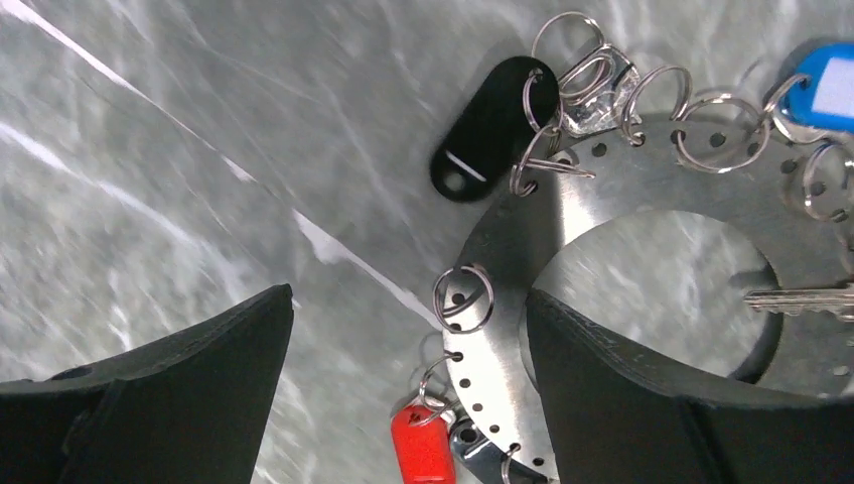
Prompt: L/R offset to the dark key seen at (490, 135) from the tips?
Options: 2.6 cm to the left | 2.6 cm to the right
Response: 2.6 cm to the right

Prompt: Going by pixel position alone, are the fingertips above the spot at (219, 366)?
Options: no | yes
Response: yes

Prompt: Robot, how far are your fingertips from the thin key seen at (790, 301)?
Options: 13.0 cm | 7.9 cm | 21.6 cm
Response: 13.0 cm

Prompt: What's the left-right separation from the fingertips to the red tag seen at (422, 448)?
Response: 0.5 cm to the right.

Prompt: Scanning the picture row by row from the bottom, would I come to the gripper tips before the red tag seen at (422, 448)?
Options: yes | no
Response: no

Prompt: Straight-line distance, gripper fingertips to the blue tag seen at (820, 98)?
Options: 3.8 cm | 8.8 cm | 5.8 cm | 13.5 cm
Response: 13.5 cm

